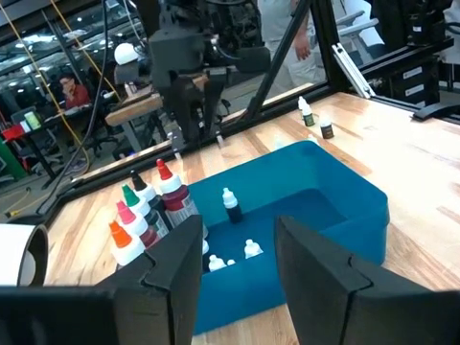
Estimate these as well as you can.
(1) Measure the gap from the fingertips to the taller red bottle at (181, 207). (in centimeters) Round it.
Solution: 26 cm.
(2) How far apart are the jaw tips and the blue bin at (296, 182) in centimeters? Round it.
Solution: 33 cm.
